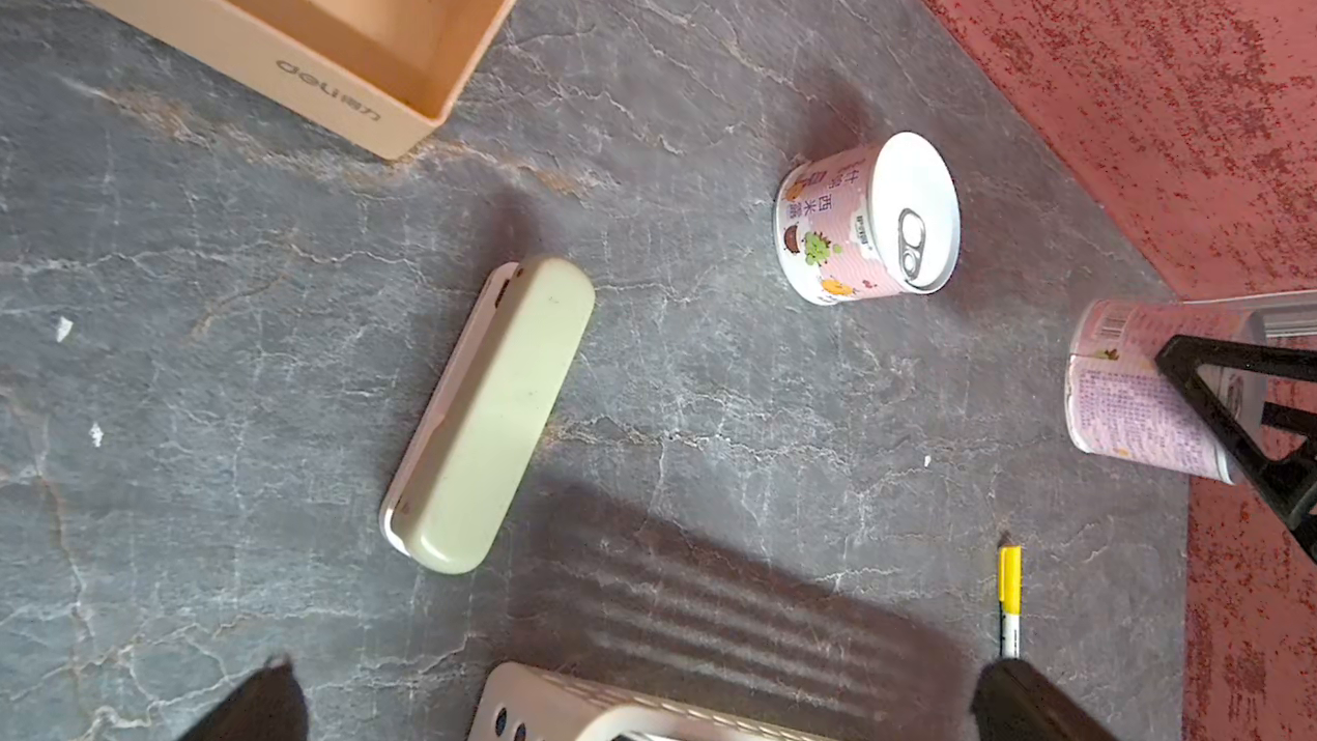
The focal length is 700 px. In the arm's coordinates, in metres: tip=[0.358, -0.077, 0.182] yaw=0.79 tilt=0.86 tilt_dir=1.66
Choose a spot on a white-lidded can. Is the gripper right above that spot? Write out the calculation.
White-lidded can: at (1134, 421)
Where the gripper would land: (325, 531)
Error right in the picture ≈ 0.309 m
Error up in the picture ≈ 0.032 m
Picture right, in the arm's axes = (cos(yaw), sin(yaw)) = (cos(0.79), sin(0.79)) = (0.704, 0.710)
Picture up, in the arm's axes = (-sin(yaw), cos(yaw)) = (-0.710, 0.704)
Move = error right × picture right + error up × picture up = 0.309 × (0.704, 0.710) + 0.032 × (-0.710, 0.704) = (0.195, 0.242) m
Goal = tip + move = (0.358, -0.077) + (0.195, 0.242) = (0.553, 0.165) m
Distance to move = √(0.195² + 0.242²) = 0.311 m
Lined up (within 0.02 m)? 0.311 ≥ 0.02, so no
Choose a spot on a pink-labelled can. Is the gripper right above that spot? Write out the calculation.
Pink-labelled can: at (864, 218)
Where the gripper would land: (325, 531)
Error right in the picture ≈ 0.216 m
Error up in the picture ≈ 0.121 m
Picture right, in the arm's axes = (cos(yaw), sin(yaw)) = (cos(0.79), sin(0.79)) = (0.704, 0.710)
Picture up, in the arm's axes = (-sin(yaw), cos(yaw)) = (-0.710, 0.704)
Move = error right × picture right + error up × picture up = 0.216 × (0.704, 0.710) + 0.121 × (-0.710, 0.704) = (0.066, 0.239) m
Goal = tip + move = (0.358, -0.077) + (0.066, 0.239) = (0.424, 0.162) m
Distance to move = √(0.066² + 0.239²) = 0.248 m
Lined up (within 0.02 m)? 0.248 ≥ 0.02, so no
